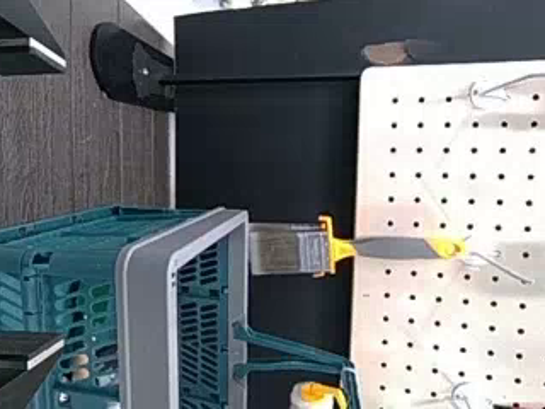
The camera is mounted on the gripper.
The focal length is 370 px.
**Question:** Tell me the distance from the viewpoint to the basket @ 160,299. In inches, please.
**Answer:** Maybe 7.4 inches.

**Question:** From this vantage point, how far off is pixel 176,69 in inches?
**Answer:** It's roughly 21.6 inches from the lens.

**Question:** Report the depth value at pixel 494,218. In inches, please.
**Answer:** It's 17.4 inches away.

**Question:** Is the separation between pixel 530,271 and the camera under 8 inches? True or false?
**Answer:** False.

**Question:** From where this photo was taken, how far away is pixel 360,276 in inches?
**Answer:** Roughly 18.2 inches.

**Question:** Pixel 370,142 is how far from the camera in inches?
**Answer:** Somewhere near 18.0 inches.

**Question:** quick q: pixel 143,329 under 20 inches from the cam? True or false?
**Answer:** True.

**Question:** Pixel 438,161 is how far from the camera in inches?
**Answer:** About 17.6 inches.

